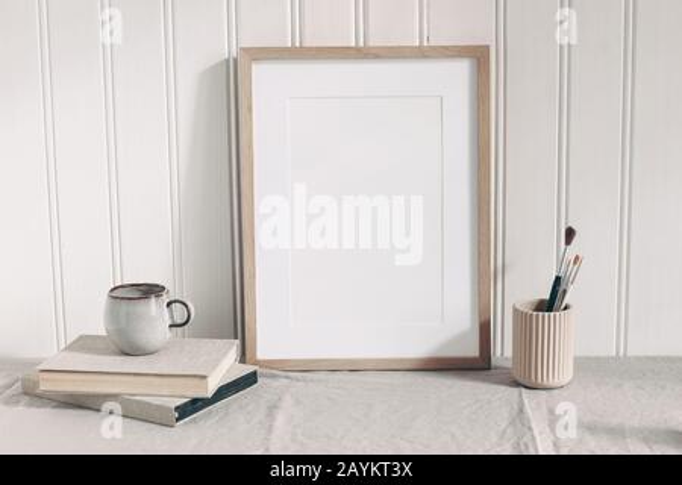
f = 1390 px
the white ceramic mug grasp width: 0.11 m
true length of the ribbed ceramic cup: 0.11 m
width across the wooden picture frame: 0.32 m
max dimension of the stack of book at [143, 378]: 0.27 m
